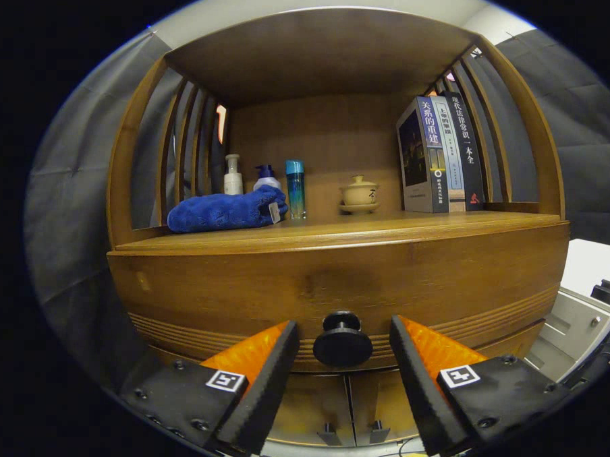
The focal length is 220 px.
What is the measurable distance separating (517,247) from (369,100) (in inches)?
21.31

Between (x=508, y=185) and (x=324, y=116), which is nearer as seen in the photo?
(x=508, y=185)

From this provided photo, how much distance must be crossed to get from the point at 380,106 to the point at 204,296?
1.973ft

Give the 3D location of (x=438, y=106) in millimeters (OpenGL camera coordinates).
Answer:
(224, 257, -283)

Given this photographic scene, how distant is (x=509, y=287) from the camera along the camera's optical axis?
0.134 metres

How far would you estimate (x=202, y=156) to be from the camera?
44.1 centimetres

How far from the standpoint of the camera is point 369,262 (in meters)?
0.154

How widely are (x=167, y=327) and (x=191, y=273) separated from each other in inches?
3.81

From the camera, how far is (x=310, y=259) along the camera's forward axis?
160 mm

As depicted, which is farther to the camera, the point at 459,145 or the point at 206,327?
the point at 459,145

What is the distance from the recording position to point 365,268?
15.4 centimetres

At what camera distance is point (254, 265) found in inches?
6.55

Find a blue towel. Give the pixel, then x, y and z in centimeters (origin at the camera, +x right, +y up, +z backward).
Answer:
(223, 212), at (-12.1, 2.7, -30.9)

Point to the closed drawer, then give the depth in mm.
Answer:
[337, 287], 157 mm

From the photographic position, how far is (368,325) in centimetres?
15.2

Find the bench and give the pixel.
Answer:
(337, 230)

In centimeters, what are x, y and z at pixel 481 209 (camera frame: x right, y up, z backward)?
(29.3, 4.1, -28.5)

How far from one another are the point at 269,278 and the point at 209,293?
0.062m

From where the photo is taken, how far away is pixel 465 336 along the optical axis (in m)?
0.139

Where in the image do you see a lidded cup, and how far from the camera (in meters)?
(359, 193), 0.413 meters

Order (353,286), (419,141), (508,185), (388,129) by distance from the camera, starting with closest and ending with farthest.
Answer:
(353,286)
(508,185)
(419,141)
(388,129)
